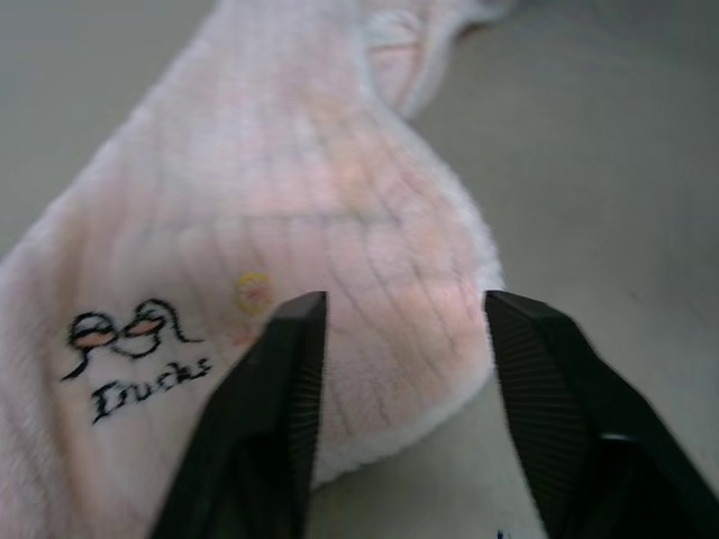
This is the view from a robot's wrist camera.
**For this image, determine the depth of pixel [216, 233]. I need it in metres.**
0.153 metres.

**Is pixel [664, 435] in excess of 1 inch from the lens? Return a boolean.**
True

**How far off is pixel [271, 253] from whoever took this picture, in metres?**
0.150 metres.

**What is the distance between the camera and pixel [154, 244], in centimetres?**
14.6 centimetres.

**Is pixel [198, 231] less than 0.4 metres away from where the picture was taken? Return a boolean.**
True

